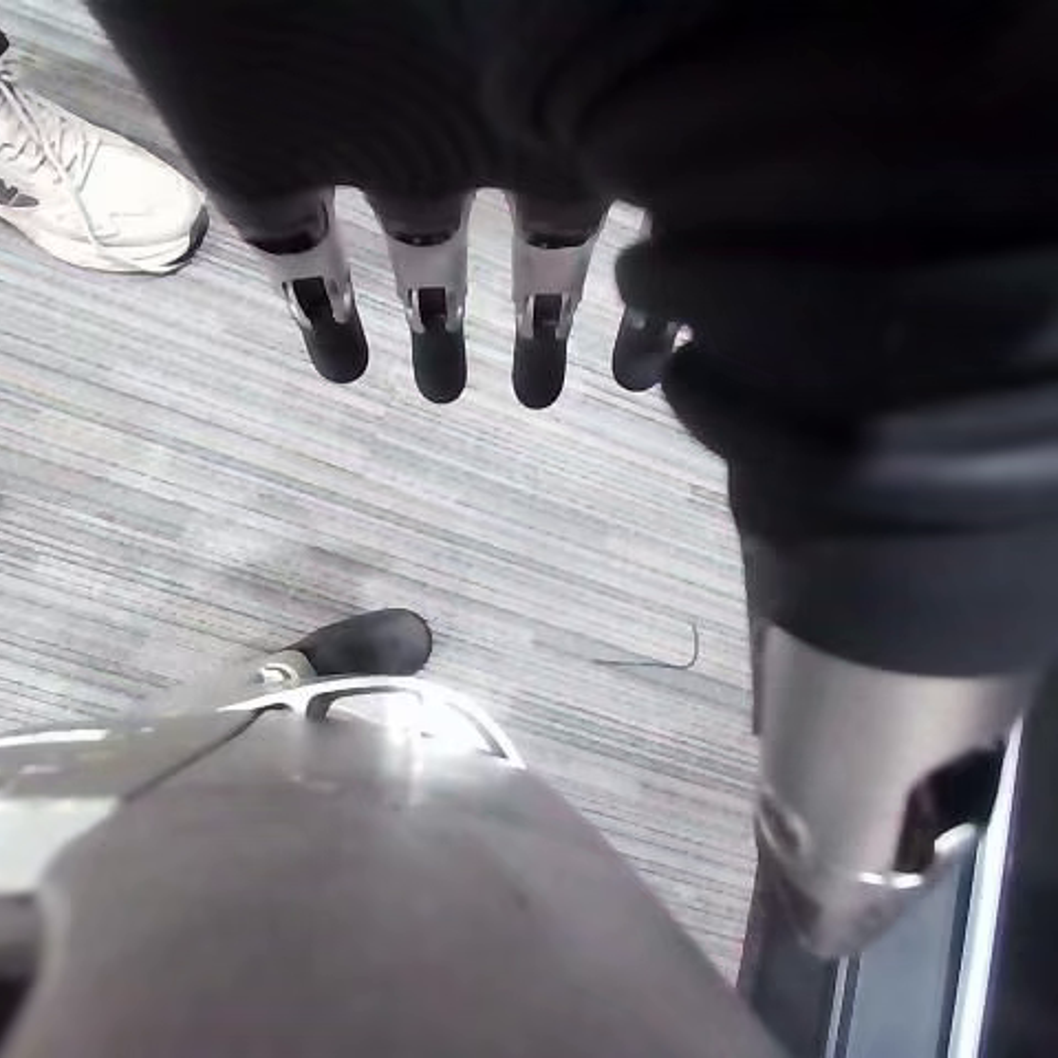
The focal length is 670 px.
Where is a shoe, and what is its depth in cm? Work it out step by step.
Pixel: (100, 203)
Opposite edges: (11, 226), (61, 109)
Size in the image = √((61 − 11)² + (226 − 109)²) = 127 px
Physical size ≈ 11.1 cm
Depth = focal length × physical size ÷ size in the image = 670 × 11.1 ÷ 127 = 58.6 cm
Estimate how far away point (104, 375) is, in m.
0.596
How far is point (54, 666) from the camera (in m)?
0.543
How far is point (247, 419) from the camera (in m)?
0.613
